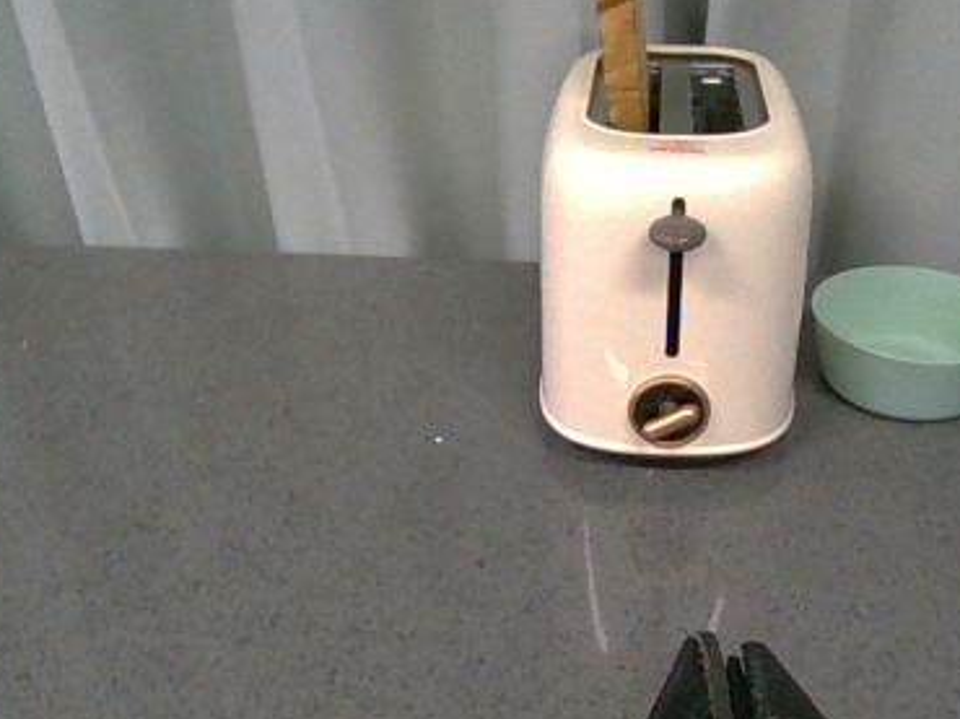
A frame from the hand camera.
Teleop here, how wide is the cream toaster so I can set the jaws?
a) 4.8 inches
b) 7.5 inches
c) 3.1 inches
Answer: a
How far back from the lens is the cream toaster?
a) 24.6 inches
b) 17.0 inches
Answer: b
